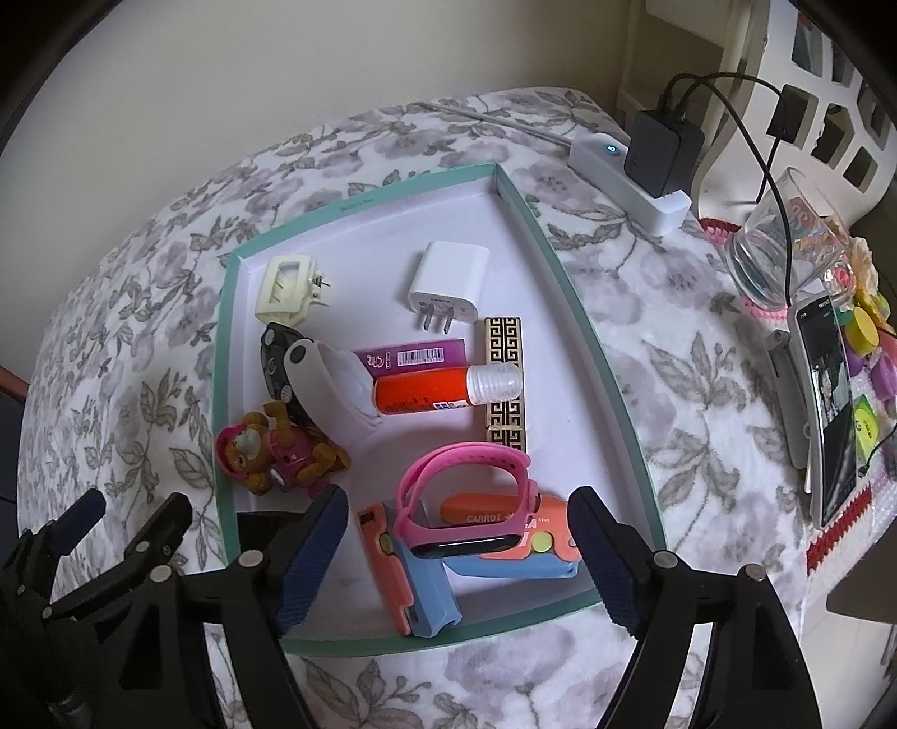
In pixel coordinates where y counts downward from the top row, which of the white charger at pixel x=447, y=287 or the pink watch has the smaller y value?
The white charger

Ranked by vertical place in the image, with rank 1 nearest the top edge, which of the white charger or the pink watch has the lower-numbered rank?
The white charger

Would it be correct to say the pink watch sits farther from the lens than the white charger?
No

